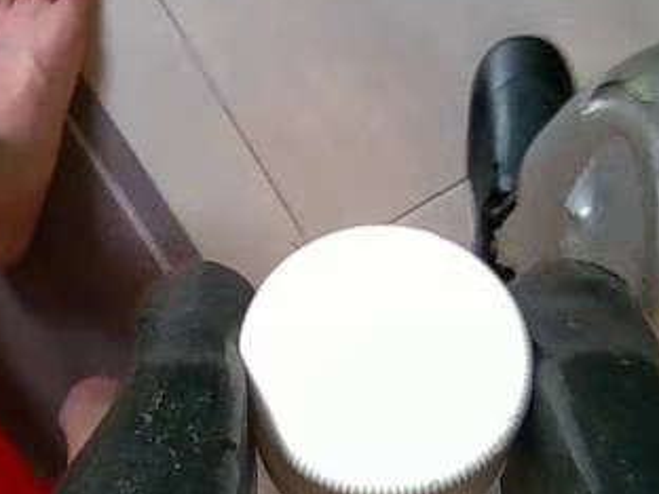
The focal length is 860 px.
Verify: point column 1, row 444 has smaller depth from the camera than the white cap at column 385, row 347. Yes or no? No
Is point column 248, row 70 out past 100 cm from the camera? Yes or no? No
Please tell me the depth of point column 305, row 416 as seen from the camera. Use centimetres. Roughly 7.8 cm.
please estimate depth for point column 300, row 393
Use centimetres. Looks like 7.9 cm.
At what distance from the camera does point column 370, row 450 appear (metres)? 0.076 m or so.
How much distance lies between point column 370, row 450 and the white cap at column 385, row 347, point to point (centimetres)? approx 1.0 cm
